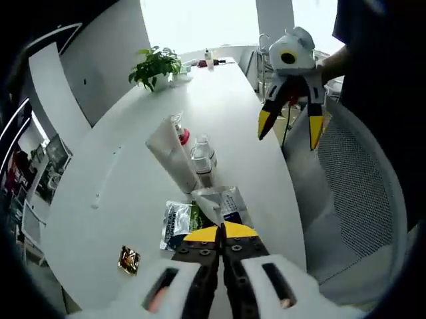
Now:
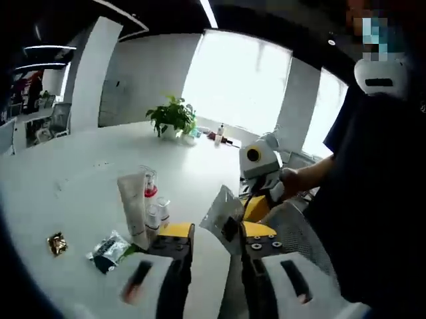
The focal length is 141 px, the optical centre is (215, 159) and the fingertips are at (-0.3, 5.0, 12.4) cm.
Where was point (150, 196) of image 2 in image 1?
[186, 141]
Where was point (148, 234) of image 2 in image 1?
[203, 180]
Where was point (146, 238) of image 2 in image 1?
[203, 188]
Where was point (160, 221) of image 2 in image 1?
[210, 160]
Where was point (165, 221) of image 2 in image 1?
[213, 158]
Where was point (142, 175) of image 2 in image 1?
[169, 123]
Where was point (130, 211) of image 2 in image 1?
[176, 169]
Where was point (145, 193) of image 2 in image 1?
[180, 140]
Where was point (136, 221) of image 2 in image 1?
[186, 176]
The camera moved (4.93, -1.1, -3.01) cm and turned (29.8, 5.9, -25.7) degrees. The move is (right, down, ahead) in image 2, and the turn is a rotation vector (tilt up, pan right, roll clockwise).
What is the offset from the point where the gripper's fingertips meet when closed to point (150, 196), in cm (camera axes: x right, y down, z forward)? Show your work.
Same point in image 1: (186, 141)
Lens distortion: too large to triangulate
Depth by eye ~ 26.5 cm
Right of the camera ~ -13.6 cm
Down from the camera ~ 7.7 cm
From the fingertips = (right, down, depth) - fingertips = (-13.6, 7.7, 26.5) - (-0.3, 5.0, 12.4) = (-13.3, 2.7, 14.1) cm
Is that point where the fingertips would close? no
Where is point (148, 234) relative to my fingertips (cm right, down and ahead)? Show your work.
Same point in image 1: (203, 180)
Lens distortion: too large to triangulate
Depth by eye ~ 23.9 cm
Right of the camera ~ -14.0 cm
Down from the camera ~ 15.6 cm
From the fingertips = (right, down, depth) - fingertips = (-14.0, 15.6, 23.9) - (-0.3, 5.0, 12.4) = (-13.7, 10.6, 11.5) cm
Is that point where the fingertips would close? no
